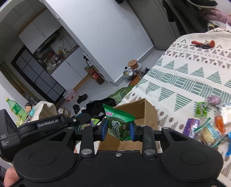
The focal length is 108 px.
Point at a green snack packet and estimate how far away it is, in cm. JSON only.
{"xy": [119, 126], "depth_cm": 12.6}
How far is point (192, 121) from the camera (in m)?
0.245
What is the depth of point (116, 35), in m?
1.315
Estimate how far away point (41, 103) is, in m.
0.600
